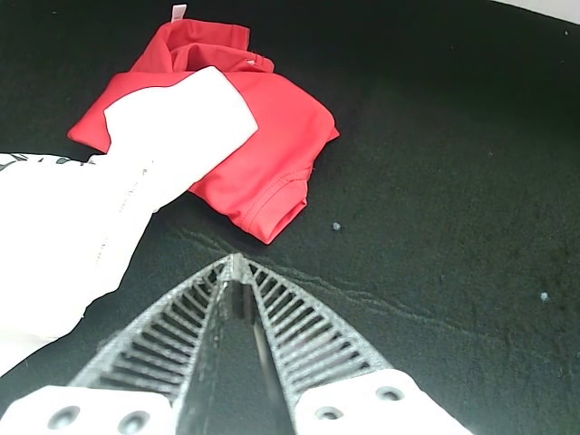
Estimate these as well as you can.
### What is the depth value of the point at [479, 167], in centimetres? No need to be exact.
34 centimetres

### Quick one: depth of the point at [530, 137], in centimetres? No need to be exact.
34 centimetres

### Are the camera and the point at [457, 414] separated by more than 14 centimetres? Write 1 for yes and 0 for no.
1

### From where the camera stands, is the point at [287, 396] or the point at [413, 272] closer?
the point at [287, 396]

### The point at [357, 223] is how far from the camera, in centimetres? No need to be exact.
36 centimetres

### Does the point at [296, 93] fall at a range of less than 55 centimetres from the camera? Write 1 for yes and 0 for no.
1

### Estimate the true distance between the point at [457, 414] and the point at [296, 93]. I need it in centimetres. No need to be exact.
29 centimetres

